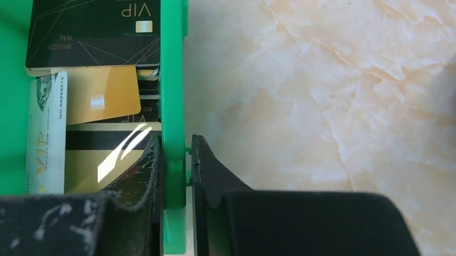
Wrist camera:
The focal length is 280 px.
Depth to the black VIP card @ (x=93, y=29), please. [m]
0.180 m
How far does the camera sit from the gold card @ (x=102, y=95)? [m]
0.174 m
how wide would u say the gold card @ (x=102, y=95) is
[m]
0.044 m
